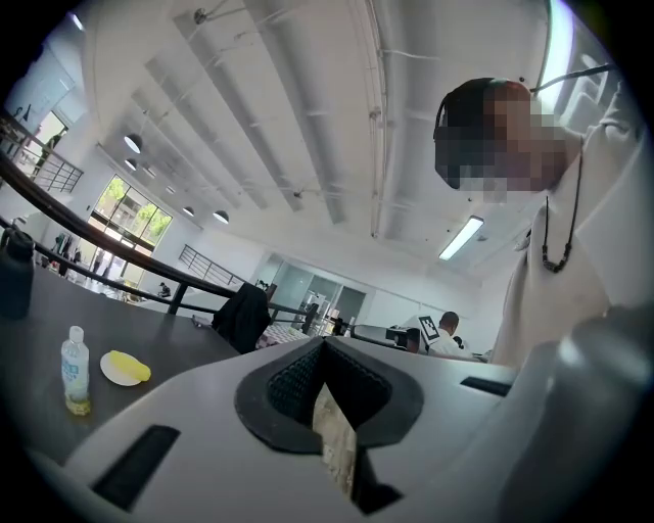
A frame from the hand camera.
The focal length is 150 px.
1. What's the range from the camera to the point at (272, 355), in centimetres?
Around 7.8 centimetres
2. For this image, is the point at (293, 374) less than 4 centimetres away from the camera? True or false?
False
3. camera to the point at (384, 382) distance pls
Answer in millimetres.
Around 60 millimetres
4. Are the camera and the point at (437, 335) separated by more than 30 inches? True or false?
False
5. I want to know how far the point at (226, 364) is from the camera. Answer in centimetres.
Around 6.3 centimetres
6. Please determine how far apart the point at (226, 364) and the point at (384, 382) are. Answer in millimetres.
Around 80 millimetres
